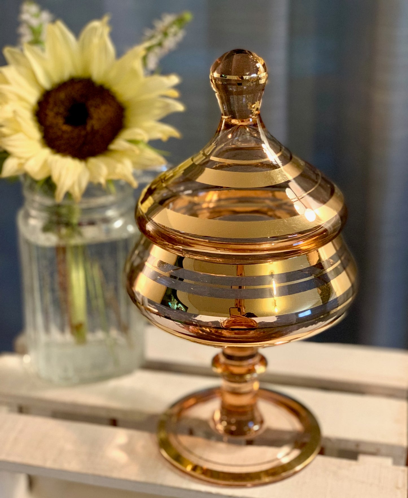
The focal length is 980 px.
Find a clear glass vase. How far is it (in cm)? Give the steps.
Pixel: (78, 283)
Edges: (72, 201), (84, 381)
Size in pixels = √((84 - 72)² + (381 - 201)²) = 180 px
True size ≈ 12.0 cm
Depth = focal length · true size / size in pixels = 980 · 12.0 / 180 = 65.3 cm
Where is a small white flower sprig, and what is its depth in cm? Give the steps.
Pixel: (164, 37)
Edges: (144, 65), (185, 11)
Size in pixels = √((185 - 144)² + (65 - 11)²) = 68 px
True size ≈ 4.4 cm
Depth = focal length · true size / size in pixels = 980 · 4.4 / 68 = 63.4 cm
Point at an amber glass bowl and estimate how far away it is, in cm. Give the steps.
Pixel: (241, 283)
Edges: (238, 483), (241, 50)
Size in pixels = √((241 - 238)² + (483 - 50)²) = 433 px
True size ≈ 22.5 cm
Depth = focal length · true size / size in pixels = 980 · 22.5 / 433 = 50.9 cm
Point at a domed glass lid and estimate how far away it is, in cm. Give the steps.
Pixel: (241, 186)
Edges: (241, 50), (241, 262)
Size in pixels = 262 - 50 = 212 px
True size ≈ 11.0 cm
Depth = focal length · true size / size in pixels = 980 · 11.0 / 212 = 50.8 cm
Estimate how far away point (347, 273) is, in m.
0.522
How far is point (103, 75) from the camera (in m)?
0.589
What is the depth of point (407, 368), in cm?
66.5
